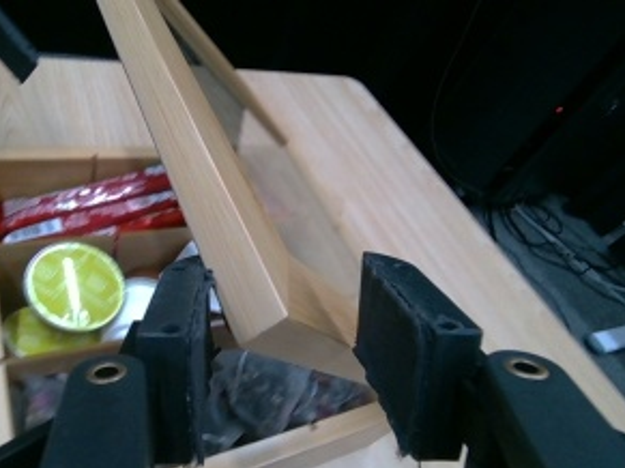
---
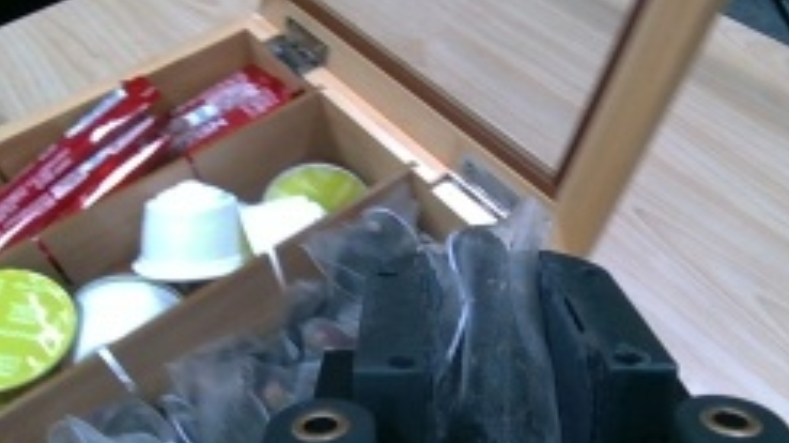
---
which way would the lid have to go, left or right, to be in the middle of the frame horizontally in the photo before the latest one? right
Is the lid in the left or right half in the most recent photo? right
